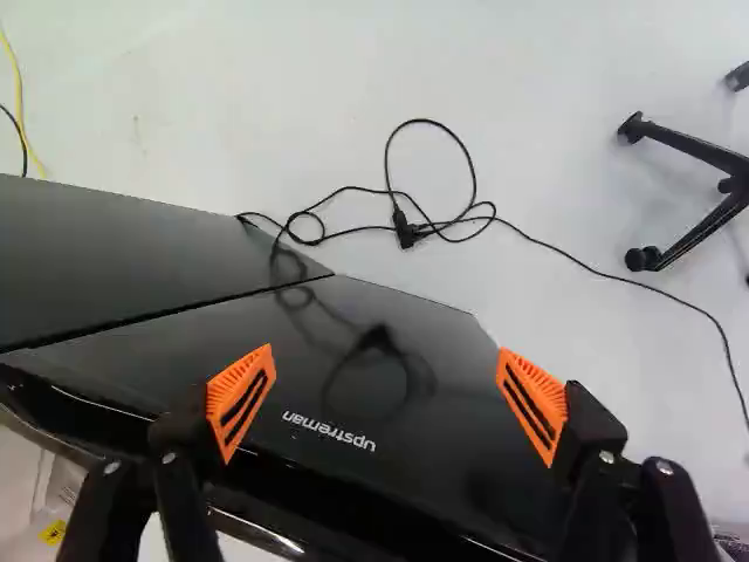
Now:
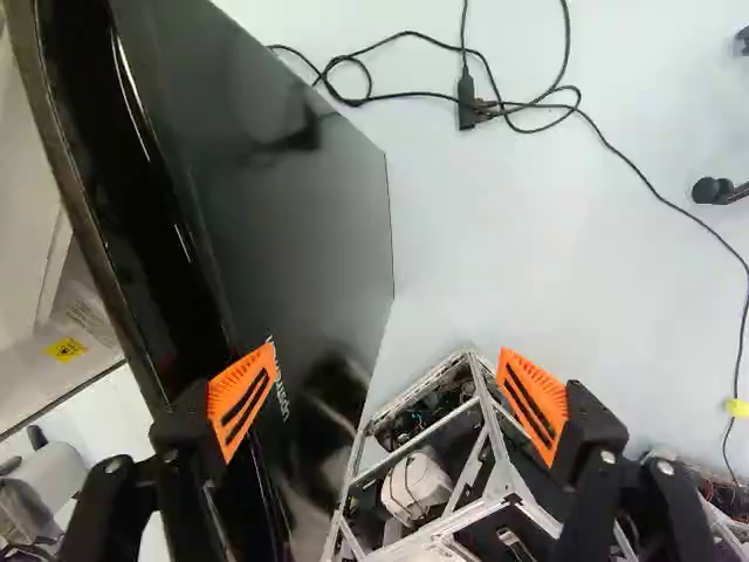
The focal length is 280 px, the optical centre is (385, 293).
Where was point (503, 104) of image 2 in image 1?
[433, 225]
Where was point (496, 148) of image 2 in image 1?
[437, 257]
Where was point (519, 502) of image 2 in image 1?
out of view
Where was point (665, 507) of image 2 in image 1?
on the gripper
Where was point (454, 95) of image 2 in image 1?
[391, 225]
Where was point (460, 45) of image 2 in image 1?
[388, 189]
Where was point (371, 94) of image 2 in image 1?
[325, 234]
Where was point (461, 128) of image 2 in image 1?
[403, 247]
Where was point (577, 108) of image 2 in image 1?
[495, 217]
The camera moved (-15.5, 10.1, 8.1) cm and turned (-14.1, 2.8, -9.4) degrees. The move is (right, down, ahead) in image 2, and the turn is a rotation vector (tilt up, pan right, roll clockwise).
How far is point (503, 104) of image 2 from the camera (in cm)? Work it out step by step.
Same point in image 1: (433, 225)
Lens distortion: small
With the camera's turn undone = (433, 225) rotated by (14.1, -2.8, 9.4) degrees = (440, 156)
Shift in x = 440 − 503 = -63 px
Pixels from centre = 440 − 385 = 55 px
Depth = (focal length × move right − pixels from centre × move ahead) / shift = (280 × (-15.5) − 55 × 8.1) / (-63) = (-4340 − 445.5) / (-63) = -4785.5 / (-63) = 76.0 cm
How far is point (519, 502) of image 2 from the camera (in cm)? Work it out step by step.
Same point in image 1: out of view, so can't triangulate
Estimated depth ≈ 47.0 cm
